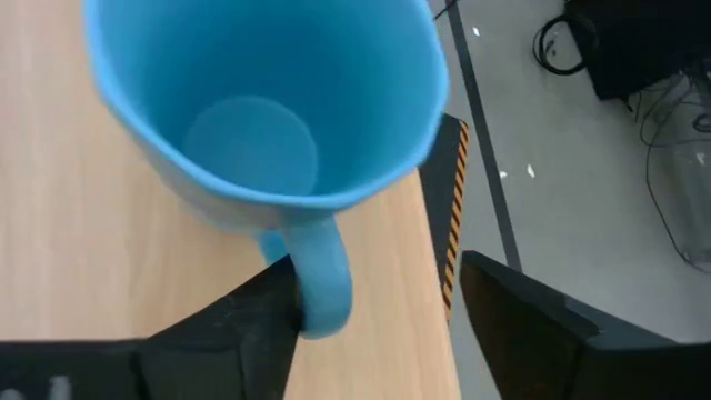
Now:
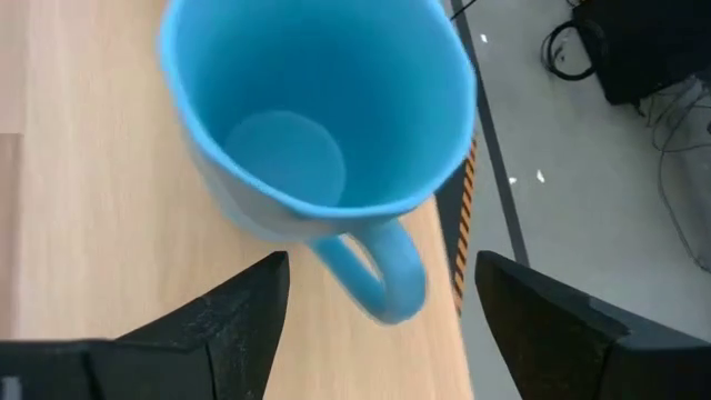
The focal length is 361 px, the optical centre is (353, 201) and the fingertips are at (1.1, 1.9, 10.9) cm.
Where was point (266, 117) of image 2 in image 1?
[229, 103]
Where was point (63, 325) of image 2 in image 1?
[28, 327]
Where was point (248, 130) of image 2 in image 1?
[210, 119]
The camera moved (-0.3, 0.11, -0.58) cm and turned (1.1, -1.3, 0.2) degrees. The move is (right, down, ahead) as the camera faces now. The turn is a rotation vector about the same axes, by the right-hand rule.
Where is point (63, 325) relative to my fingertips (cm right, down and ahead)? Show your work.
In image 1: (28, 327)
Lens distortion: small
Without the rotation = (28, 327) rotated by (-1.1, 1.3, -0.2) degrees = (41, 333)
Disparity in x = 41 - 63 = -22 px
Pixels from centre = 41 - 353 = -312 px
Depth = (focal length × move right - pixels from centre × move ahead) / disparity = (361 × (-0.3) - (-312) × (-0.58)) / (-22) = (-108.3 - 180.96) / (-22) = -289.26 / (-22) = 13.1 cm
Right of the camera = (x - centre x) × depth / focal length = (63 - 353) × 13.1 / 361 = -10.5 cm
Down from the camera = (y - centre y) × depth / focal length = (325 - 201) × 13.1 / 361 = 4.5 cm
Offset = (right, down, depth) - fingertips = (-10.5, 4.5, 13.1) - (1.1, 1.9, 10.9) = (-11.6, 2.6, 2.2) cm
Between the fingers? no
